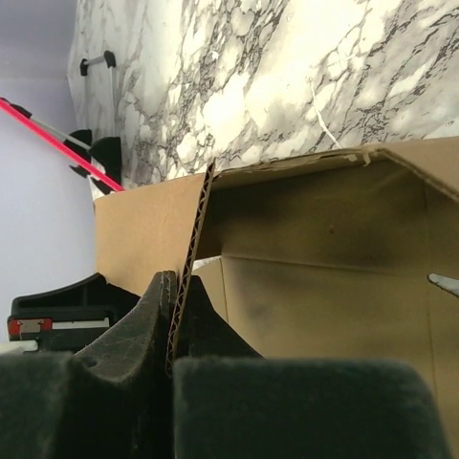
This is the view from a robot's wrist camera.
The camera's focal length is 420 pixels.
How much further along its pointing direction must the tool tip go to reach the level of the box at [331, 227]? The box at [331, 227]: 0.043 m.
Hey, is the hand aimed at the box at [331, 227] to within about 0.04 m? no
